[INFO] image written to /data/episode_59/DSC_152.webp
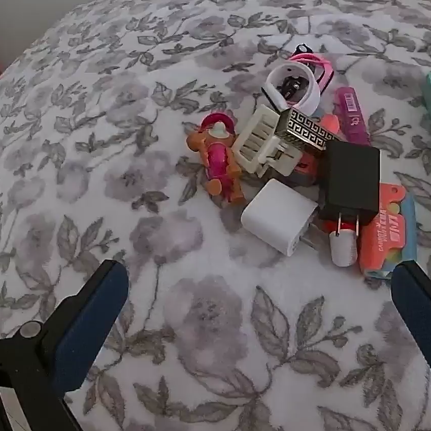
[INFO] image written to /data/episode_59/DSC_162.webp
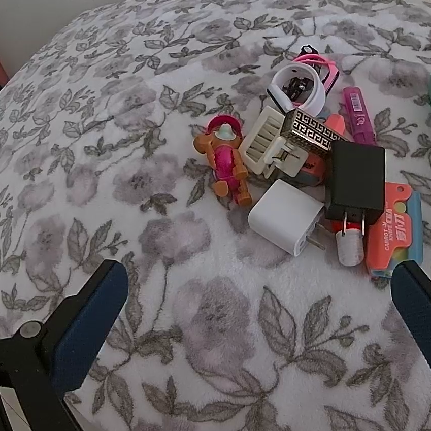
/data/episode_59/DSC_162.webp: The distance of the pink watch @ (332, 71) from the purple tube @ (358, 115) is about 5.0 cm.
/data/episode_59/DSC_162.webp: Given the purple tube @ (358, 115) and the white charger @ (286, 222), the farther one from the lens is the purple tube.
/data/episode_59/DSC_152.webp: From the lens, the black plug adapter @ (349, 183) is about 20.0 cm away.
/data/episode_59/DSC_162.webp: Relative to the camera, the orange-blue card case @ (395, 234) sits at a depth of 19.9 cm.
